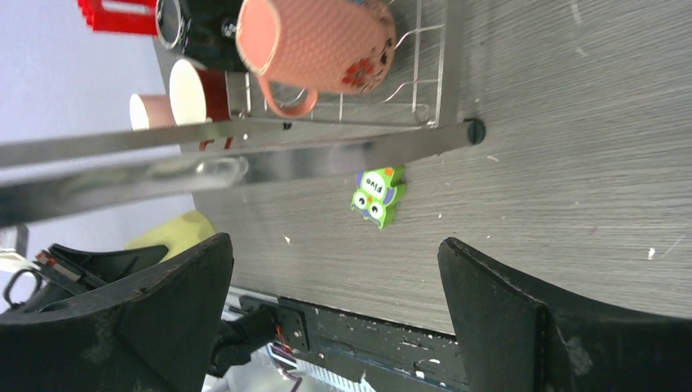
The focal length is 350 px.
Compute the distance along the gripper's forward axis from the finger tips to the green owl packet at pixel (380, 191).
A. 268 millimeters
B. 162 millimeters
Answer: B
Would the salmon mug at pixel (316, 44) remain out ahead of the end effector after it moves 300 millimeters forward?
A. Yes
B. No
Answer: B
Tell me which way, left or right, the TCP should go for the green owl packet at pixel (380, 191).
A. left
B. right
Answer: B
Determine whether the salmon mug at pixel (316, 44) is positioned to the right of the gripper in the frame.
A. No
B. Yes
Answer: A
